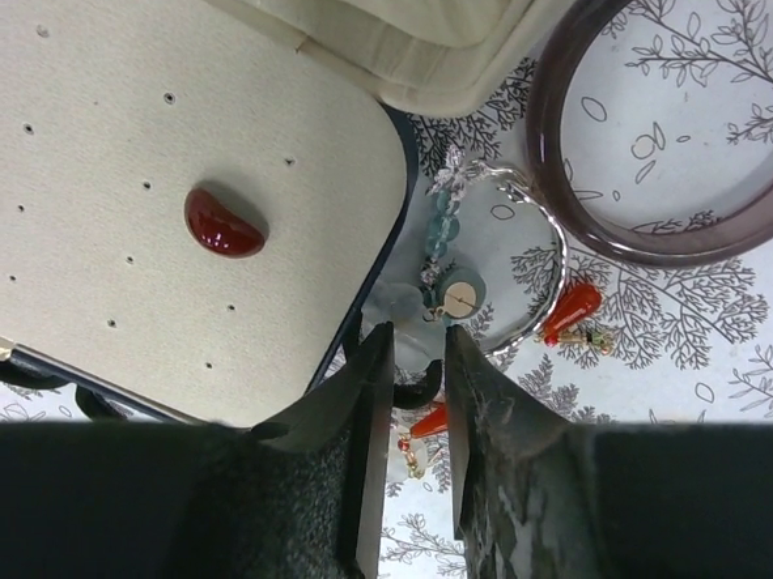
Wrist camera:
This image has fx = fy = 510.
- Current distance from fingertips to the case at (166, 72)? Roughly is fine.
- about 91 millimetres
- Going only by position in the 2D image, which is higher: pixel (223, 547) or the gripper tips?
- the gripper tips
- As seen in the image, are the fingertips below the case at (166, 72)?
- yes
